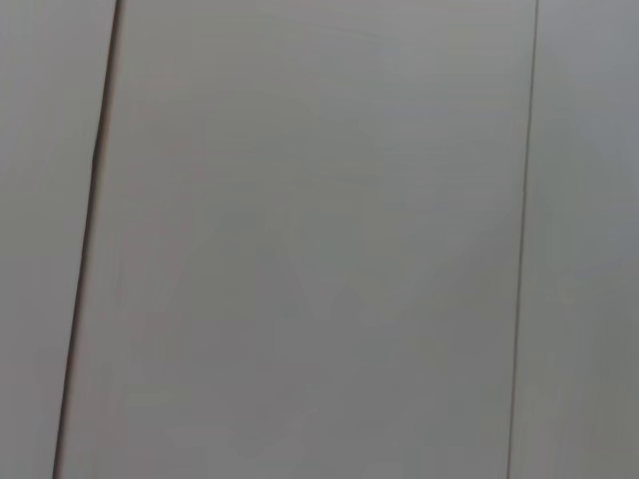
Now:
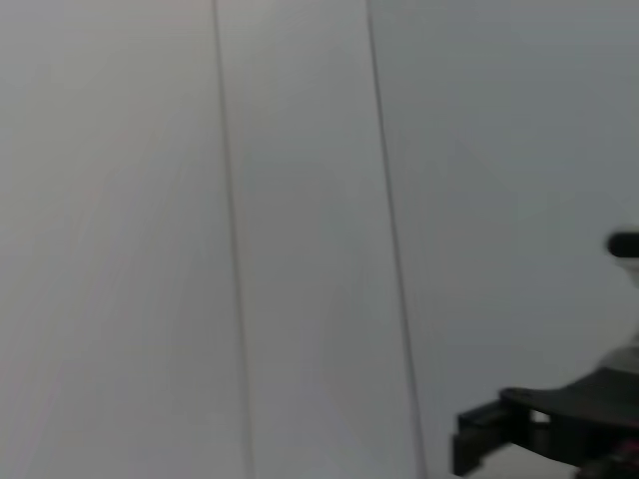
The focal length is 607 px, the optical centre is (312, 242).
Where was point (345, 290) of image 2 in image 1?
[621, 312]
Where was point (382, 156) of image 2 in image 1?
out of view
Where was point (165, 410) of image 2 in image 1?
[421, 414]
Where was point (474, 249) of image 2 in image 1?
out of view
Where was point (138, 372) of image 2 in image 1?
[402, 366]
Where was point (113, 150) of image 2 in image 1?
[415, 114]
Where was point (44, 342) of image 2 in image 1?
[323, 317]
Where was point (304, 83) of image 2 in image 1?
[617, 57]
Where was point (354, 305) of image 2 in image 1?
[627, 331]
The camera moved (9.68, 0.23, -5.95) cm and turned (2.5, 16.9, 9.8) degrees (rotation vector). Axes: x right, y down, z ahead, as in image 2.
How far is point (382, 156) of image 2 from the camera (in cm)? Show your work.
Match in image 1: out of view, so can't triangulate
Depth by eye ≈ 93.4 cm
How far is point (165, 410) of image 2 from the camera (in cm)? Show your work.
Match in image 1: (421, 414)
Lens distortion: small
Corrected for the turn = (421, 414) rotated by (-2.5, -16.9, -9.8) degrees = (272, 434)
Parallax in x = 272 - 165 = 107 px
Pixels from centre = 272 - 312 = -40 px
Depth = (focal length · move right - pixels from centre · move ahead) / parallax = (607 · 9.68 - (-40) · (-5.95)) / 107 = (5875.76 - 238) / 107 = 5637.76 / 107 = 52.7 cm
